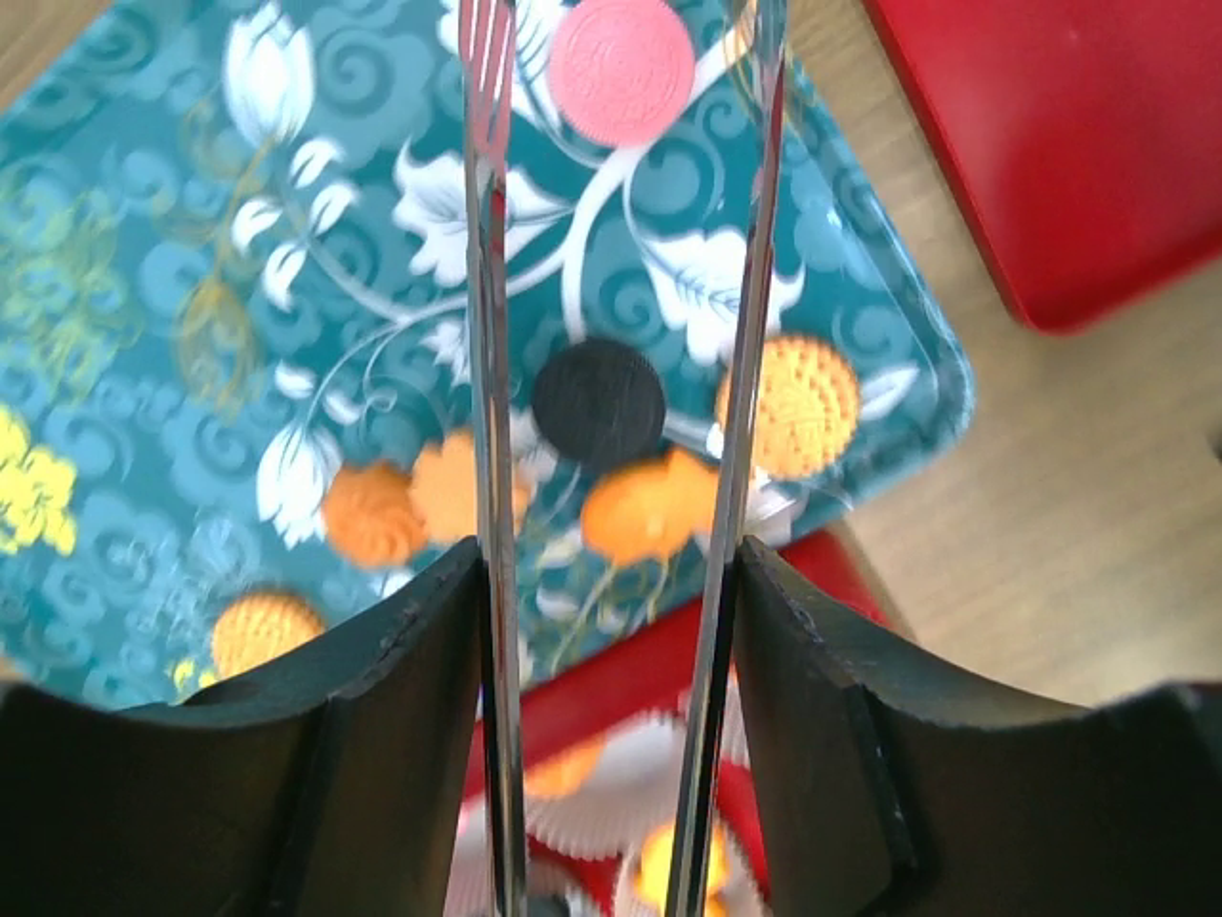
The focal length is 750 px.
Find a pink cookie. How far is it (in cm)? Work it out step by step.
Location: (621, 71)
Edges: (548, 73), (694, 73)
Size in pixels = 694 - 548 = 146 px
Actual size ≈ 4.5 cm
Depth = focal length * actual size / size in pixels = 750 * 4.5 / 146 = 23.1 cm
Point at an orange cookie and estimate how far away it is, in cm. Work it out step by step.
Location: (808, 405)
Edges: (800, 476), (815, 340)
Size in pixels = sqrt((815 - 800)^2 + (476 - 340)^2) = 137 px
Actual size ≈ 4.6 cm
Depth = focal length * actual size / size in pixels = 750 * 4.6 / 137 = 25.2 cm
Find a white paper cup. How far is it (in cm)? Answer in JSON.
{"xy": [604, 820], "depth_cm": 29.2}
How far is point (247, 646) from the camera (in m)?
0.292
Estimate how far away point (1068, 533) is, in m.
0.267
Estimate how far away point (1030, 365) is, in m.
0.251
